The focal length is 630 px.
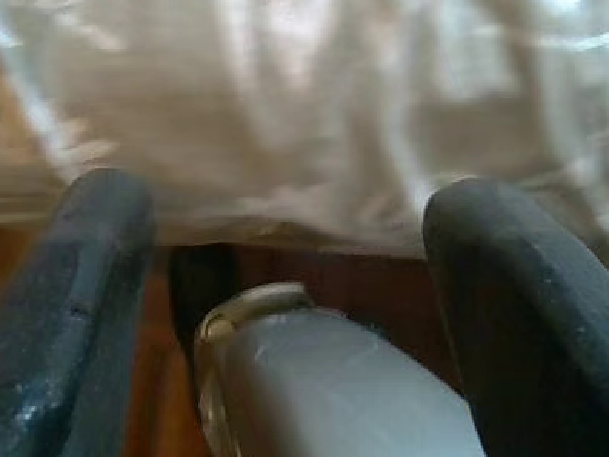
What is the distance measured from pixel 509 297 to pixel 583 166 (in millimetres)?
207

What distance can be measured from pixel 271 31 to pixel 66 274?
182mm

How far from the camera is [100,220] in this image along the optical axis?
78 mm

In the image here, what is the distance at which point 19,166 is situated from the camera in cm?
26.3

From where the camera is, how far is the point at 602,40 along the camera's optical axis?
0.800 ft

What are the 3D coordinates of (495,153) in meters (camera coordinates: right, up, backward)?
(0.077, 0.031, -0.260)

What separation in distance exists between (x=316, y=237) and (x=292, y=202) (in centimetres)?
2.9

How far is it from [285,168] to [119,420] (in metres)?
0.191

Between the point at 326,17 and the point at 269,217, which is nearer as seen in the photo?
the point at 326,17

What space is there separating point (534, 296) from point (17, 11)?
21.5cm

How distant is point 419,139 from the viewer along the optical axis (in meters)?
0.255

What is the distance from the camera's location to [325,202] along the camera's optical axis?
27.8 centimetres

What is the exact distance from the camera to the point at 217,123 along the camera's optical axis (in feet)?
0.807

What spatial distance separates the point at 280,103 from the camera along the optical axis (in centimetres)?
24.2

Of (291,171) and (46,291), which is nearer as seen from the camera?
(46,291)

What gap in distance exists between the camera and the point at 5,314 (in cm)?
6.2

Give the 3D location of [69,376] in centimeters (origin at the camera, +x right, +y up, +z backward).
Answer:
(-2.2, -1.4, -5.8)

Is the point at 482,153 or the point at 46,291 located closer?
the point at 46,291

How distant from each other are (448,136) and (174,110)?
0.111 m

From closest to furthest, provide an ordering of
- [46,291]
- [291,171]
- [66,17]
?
[46,291] → [66,17] → [291,171]

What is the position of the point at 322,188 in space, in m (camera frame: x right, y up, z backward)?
(0.007, 0.017, -0.270)

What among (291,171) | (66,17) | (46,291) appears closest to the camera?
(46,291)

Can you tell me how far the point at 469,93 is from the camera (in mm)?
246
